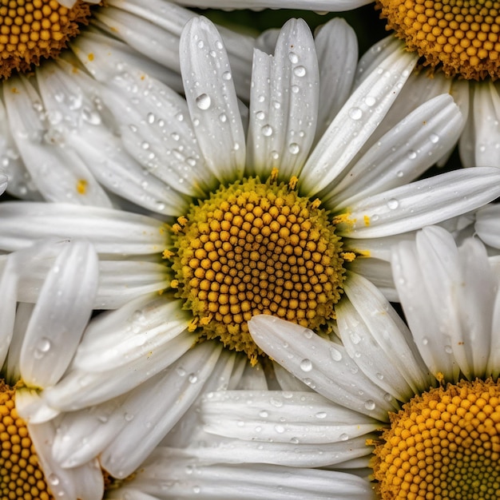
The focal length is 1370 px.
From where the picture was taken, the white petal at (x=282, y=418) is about 12cm away.
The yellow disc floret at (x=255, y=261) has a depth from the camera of 12cm.
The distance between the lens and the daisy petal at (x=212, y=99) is 12cm.
